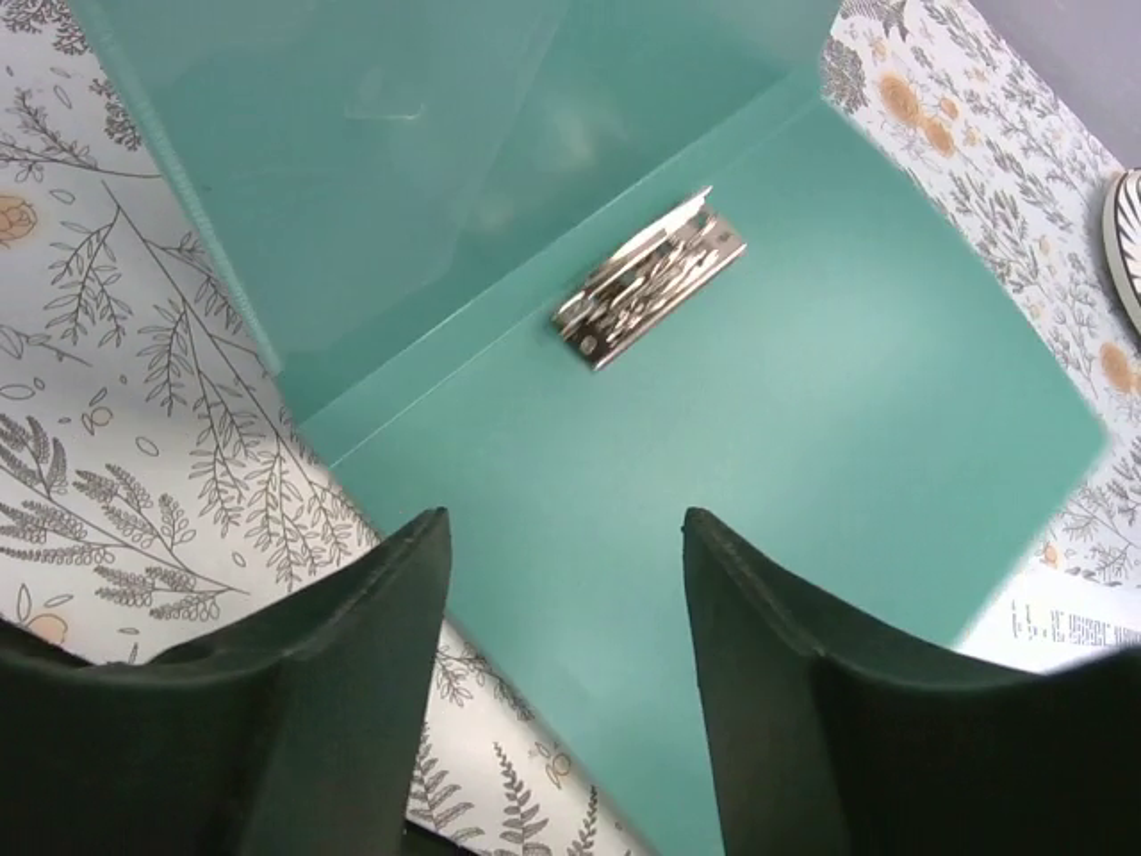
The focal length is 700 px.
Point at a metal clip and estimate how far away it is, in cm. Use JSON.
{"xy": [660, 268], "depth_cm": 29.7}
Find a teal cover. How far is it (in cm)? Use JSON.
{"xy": [853, 396], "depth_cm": 31.5}
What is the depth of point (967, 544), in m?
0.308
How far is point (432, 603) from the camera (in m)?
0.131
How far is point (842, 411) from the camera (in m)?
0.312
